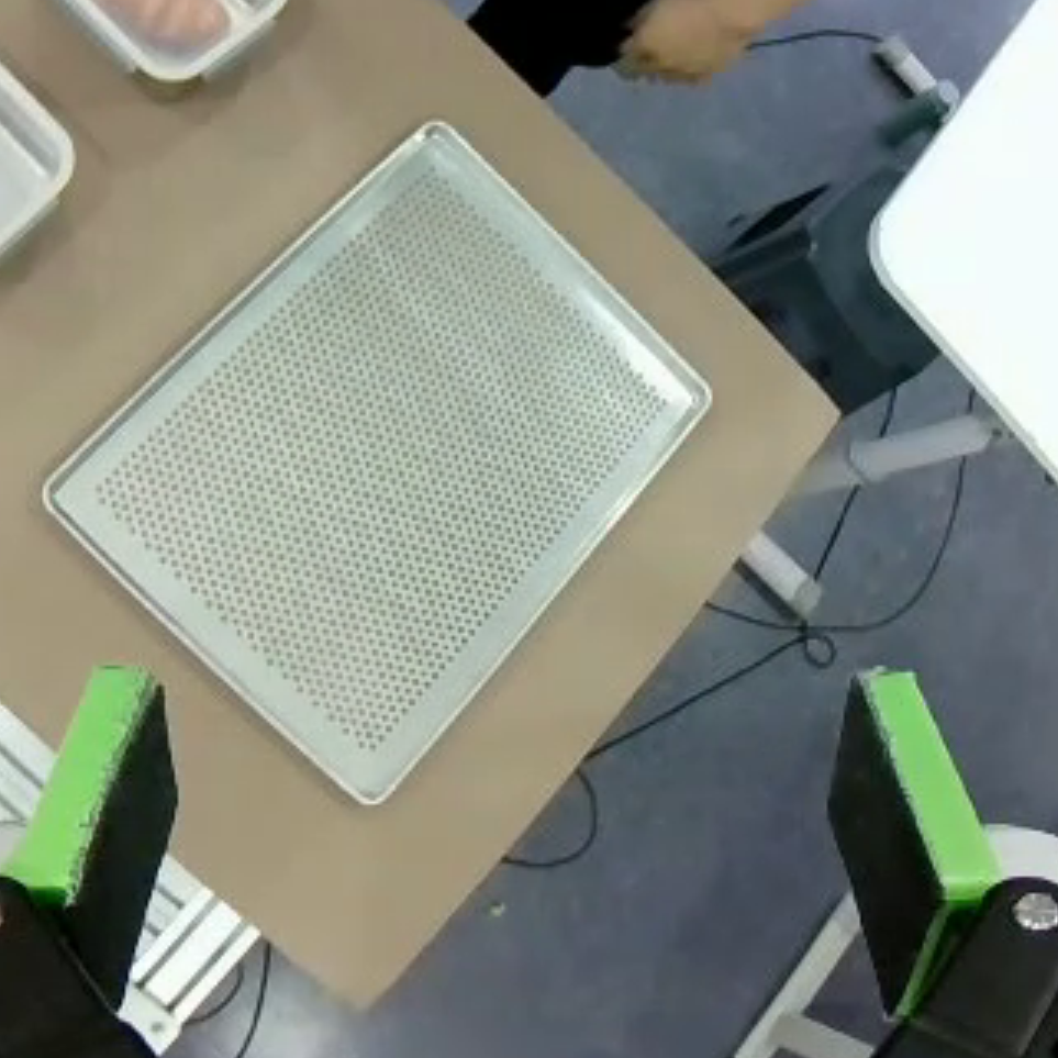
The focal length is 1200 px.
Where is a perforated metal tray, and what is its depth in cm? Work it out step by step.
Position in the image: (380, 453)
Edges: (199, 655), (589, 266)
Apparent size = √((589 - 199)² + (655 - 266)²) = 551 px
Real size ≈ 40.5 cm
Distance = focal length × real size / apparent size = 1200 × 40.5 / 551 = 88.2 cm
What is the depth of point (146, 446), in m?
0.775
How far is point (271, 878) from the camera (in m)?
0.736
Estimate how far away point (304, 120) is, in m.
0.864
